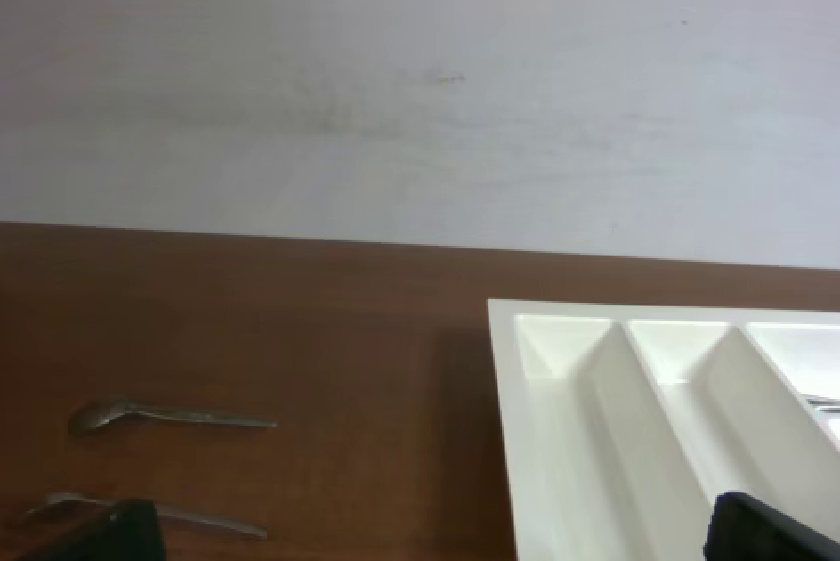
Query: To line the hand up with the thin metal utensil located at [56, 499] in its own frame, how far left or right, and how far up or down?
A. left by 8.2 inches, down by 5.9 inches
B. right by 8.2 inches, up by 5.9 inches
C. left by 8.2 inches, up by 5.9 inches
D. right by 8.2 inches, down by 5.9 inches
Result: A
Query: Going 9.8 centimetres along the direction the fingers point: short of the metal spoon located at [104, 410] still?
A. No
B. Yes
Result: B
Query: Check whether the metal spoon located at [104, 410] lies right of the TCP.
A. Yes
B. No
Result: B
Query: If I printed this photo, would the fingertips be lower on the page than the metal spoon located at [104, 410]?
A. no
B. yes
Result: B
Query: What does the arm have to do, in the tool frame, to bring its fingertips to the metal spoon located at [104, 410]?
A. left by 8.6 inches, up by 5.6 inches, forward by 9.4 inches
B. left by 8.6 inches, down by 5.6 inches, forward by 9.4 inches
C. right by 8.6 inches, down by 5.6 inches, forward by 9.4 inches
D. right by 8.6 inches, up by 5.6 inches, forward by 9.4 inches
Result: B
